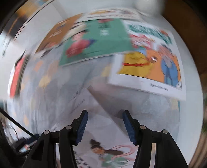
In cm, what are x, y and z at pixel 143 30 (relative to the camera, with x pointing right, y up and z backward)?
(9.4, 14.6, -13.4)

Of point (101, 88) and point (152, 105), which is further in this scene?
point (101, 88)

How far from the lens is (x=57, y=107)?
0.14m

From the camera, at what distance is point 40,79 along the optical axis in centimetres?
17.5

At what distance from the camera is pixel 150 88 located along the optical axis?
4.24 inches

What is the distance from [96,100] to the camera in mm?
131

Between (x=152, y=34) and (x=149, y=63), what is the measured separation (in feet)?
0.30

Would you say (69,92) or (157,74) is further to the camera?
(69,92)

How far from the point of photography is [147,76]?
0.11 metres

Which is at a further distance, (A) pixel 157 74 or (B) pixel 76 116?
(B) pixel 76 116

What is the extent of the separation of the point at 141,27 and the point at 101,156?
0.30 metres

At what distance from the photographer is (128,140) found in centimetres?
10.8

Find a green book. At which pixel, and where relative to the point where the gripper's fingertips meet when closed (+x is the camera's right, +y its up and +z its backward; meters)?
[98, 38], offset (-0.015, 0.152, -0.022)

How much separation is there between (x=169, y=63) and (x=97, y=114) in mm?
165

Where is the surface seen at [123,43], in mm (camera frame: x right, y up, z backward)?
(38, 95, -135)

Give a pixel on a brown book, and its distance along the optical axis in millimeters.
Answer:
(57, 34), 193 millimeters

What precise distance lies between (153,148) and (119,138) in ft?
0.24

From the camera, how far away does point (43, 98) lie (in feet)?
0.53

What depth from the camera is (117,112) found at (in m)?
0.12
